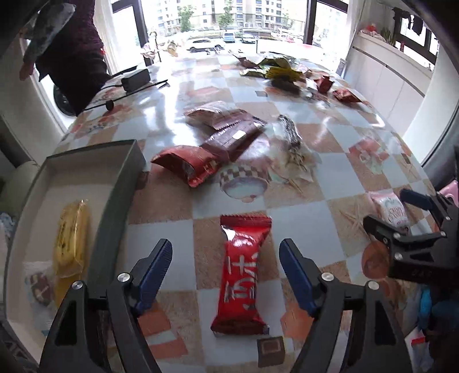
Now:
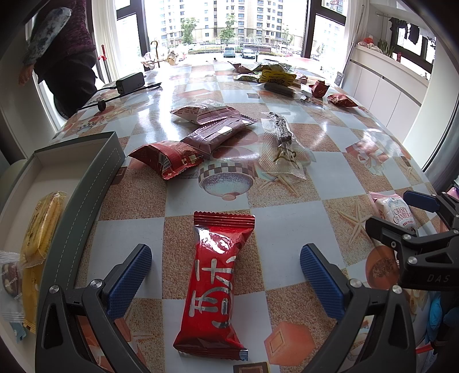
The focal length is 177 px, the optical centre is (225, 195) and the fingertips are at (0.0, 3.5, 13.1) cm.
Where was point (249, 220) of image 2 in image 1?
[267, 221]
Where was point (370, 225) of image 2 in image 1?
[366, 222]
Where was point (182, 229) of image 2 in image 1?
[209, 229]
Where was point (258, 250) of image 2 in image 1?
[274, 246]
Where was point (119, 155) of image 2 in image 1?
[140, 160]
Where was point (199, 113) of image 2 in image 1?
[214, 118]
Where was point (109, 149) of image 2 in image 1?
[132, 156]
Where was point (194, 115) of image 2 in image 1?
[208, 118]
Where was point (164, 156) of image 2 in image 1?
[188, 164]
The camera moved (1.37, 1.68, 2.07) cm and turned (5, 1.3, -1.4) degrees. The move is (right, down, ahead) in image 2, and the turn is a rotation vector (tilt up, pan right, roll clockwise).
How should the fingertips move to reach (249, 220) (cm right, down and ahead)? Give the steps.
Same point in image 1: (267, 221)
Lens distortion: small
With the camera's turn undone = (267, 221) rotated by (-5, -1.3, 1.4) degrees = (263, 238)
Parallax in y = 238 - 220 = 18 px
Pixels from centre = 238 - 195 = 43 px
Depth = (focal length * move down - pixels from centre * move ahead) / parallax = (177 * 1.68 - 43 * 2.07) / 18 = (297.36 - 89.01) / 18 = 208.35 / 18 = 11.6 cm
Right of the camera = (x - centre x) * depth / focal length = (249 - 225) * 11.6 / 177 = 1.6 cm
Down from the camera = (y - centre y) * depth / focal length = (220 - 195) * 11.6 / 177 = 1.6 cm
From the fingertips = (right, down, depth) - fingertips = (1.6, 1.6, 11.6) - (0.0, 3.5, 13.1) = (1.6, -1.9, -1.5) cm
If I closed now, would that point be between the fingertips? no
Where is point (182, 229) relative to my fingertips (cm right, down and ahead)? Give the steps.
Same point in image 1: (209, 229)
Lens distortion: small
With the camera's turn undone = (209, 229) rotated by (-5, -1.3, 1.4) degrees = (204, 245)
Parallax in x = 204 - 182 = 22 px
Pixels from centre = 204 - 225 = -21 px
Depth = (focal length * move right - pixels from centre * move ahead) / parallax = (177 * 1.37 - (-21) * 2.07) / 22 = (242.49 - (-43.47)) / 22 = 285.96 / 22 = 13.0 cm
Right of the camera = (x - centre x) * depth / focal length = (182 - 225) * 13.0 / 177 = -3.2 cm
Down from the camera = (y - centre y) * depth / focal length = (229 - 195) * 13.0 / 177 = 2.5 cm
From the fingertips = (right, down, depth) - fingertips = (-3.2, 2.5, 13.0) - (0.0, 3.5, 13.1) = (-3.2, -1.0, -0.1) cm
If I closed now, would that point be between the fingertips? maybe
